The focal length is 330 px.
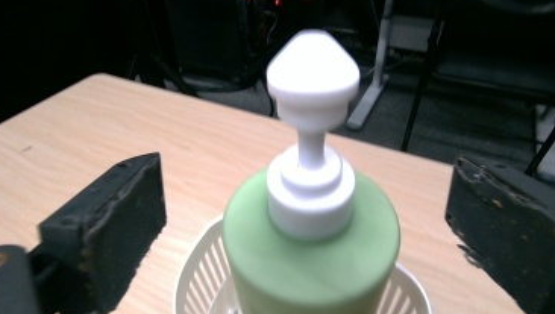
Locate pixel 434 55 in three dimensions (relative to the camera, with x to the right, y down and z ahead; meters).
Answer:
(0.512, -0.332, 1.063)

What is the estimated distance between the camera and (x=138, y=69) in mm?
1576

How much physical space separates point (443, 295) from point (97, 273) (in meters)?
0.32

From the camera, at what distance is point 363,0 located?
5.786 ft

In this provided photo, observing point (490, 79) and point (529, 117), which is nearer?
point (490, 79)

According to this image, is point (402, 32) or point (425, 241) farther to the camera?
point (402, 32)

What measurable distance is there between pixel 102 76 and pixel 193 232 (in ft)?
1.57

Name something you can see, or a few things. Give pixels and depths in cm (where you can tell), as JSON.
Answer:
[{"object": "basket", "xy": [196, 287], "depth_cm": 23.5}, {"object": "bottle", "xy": [313, 267]}]

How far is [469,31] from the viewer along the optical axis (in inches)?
42.22

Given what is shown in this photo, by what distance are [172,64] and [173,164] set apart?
52.89 inches

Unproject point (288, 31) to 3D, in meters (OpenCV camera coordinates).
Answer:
(0.070, -0.785, 2.027)

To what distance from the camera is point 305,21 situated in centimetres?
188.7

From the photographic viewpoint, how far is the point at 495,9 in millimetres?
924

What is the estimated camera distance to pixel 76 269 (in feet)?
0.20

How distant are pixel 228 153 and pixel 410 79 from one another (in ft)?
5.36

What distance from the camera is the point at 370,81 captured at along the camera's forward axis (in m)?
1.82

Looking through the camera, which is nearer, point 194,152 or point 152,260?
point 152,260

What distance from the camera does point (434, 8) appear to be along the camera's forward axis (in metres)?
1.53
